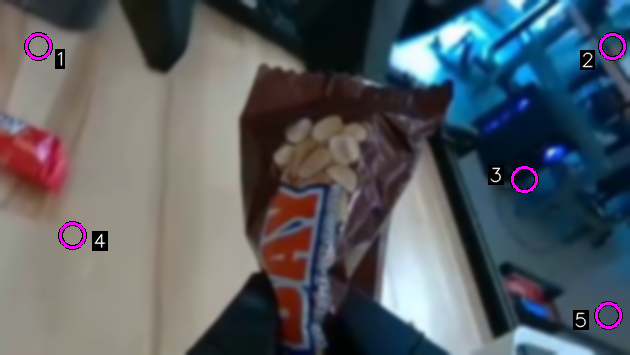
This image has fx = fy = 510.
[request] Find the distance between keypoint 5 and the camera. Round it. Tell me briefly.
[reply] The distance between the lens and keypoint 5 is 3.28 m.
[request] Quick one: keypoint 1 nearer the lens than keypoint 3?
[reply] Yes
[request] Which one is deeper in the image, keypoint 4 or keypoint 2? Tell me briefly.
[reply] Between keypoint 2 and keypoint 4, the one lying at greater depth is keypoint 2.
